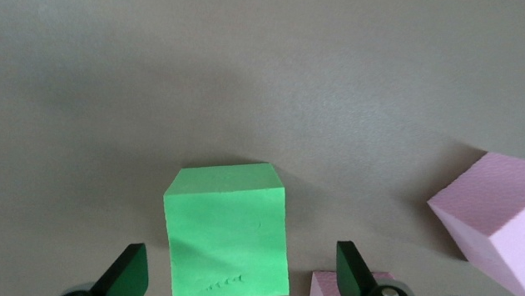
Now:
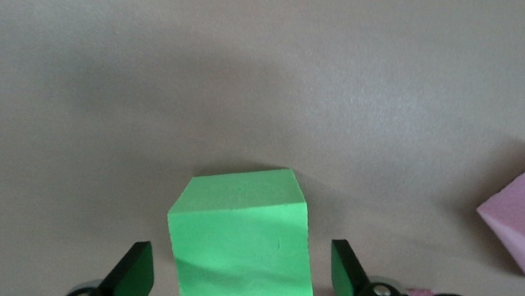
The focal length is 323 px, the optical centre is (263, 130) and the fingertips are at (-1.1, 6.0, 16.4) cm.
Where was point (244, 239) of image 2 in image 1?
[229, 219]
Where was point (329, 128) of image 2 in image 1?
[305, 128]
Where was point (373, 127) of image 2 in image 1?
[343, 129]
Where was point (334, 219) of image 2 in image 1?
[306, 209]
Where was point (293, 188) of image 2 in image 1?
[272, 177]
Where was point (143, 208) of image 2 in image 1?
[135, 195]
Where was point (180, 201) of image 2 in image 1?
[173, 185]
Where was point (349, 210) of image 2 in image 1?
[319, 201]
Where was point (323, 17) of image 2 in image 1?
[302, 31]
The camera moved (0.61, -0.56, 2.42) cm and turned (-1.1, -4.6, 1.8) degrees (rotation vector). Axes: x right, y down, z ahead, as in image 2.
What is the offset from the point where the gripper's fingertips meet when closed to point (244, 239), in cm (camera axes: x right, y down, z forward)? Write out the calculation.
Match in image 1: (229, 219)
Lens distortion: small
Without the rotation = (229, 219) rotated by (1.1, 4.6, -1.8) degrees = (258, 213)
Shift in y = 213 - 239 = -26 px
Pixels from centre = 213 - 130 = 83 px
Depth = (focal length · move down - pixels from centre · move ahead) / shift = (323 · (-0.56) - 83 · 2.42) / (-26) = (-180.88 - 200.86) / (-26) = -381.74 / (-26) = 14.7 cm
Right of the camera = (x - centre x) · depth / focal length = (244 - 263) · 14.7 / 323 = -0.9 cm
Down from the camera = (y - centre y) · depth / focal length = (239 - 130) · 14.7 / 323 = 5.0 cm
From the fingertips = (right, down, depth) - fingertips = (-0.9, 5.0, 14.7) - (-1.1, 6.0, 16.4) = (0.2, -1.0, -1.7) cm
Is that point where the fingertips would close? maybe
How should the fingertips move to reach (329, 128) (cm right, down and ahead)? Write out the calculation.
Match in image 1: (305, 128)
Lens distortion: small
Without the rotation = (305, 128) rotated by (1.1, 4.6, -1.8) degrees = (332, 120)
Shift in y = 120 - 128 = -8 px, too small to triangulate
Depth by eye ≈ 19.4 cm
Right of the camera = (x - centre x) · depth / focal length = (329 - 263) · 19.4 / 323 = 4.0 cm
Down from the camera = (y - centre y) · depth / focal length = (128 - 130) · 19.4 / 323 = -0.1 cm
From the fingertips = (right, down, depth) - fingertips = (4.0, -0.1, 19.4) - (-1.1, 6.0, 16.4) = (5.1, -6.1, 3.0) cm
Is that point where the fingertips would close? no
